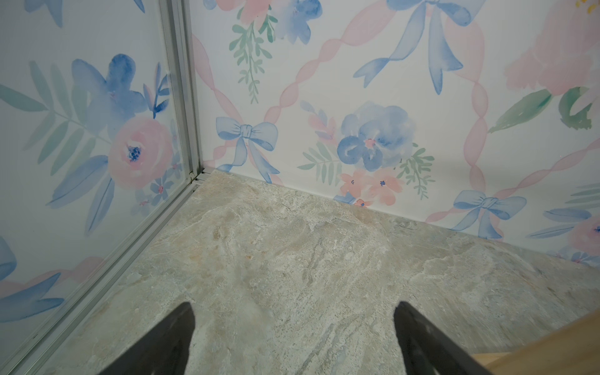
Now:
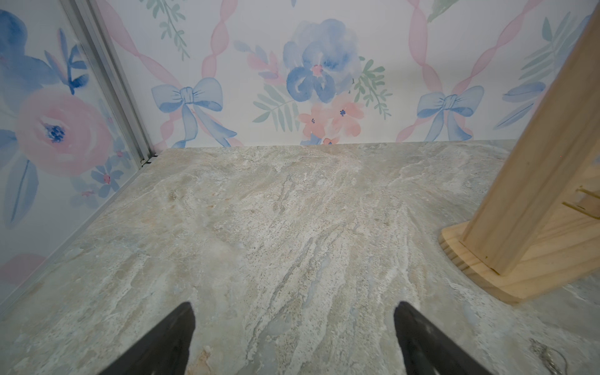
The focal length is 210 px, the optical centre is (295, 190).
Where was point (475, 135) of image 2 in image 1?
[505, 237]
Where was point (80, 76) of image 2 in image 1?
[163, 101]
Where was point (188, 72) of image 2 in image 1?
[253, 114]
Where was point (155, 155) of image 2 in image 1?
[203, 171]
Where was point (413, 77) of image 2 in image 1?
[460, 173]
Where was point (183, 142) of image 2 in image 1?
[229, 166]
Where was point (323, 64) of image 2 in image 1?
[377, 140]
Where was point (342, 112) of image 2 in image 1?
[382, 182]
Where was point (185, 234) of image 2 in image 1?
[225, 285]
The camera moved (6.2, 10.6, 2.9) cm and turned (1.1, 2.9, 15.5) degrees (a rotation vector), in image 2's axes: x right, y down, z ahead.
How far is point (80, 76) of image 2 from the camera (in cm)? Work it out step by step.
Same point in image 1: (163, 101)
Lens distortion: small, but non-square pixels can throw off triangulation
Depth ≈ 35.1 cm
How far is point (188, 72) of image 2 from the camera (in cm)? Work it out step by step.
Same point in image 1: (253, 114)
Lens distortion: small, but non-square pixels can throw off triangulation
Depth ≈ 41.0 cm
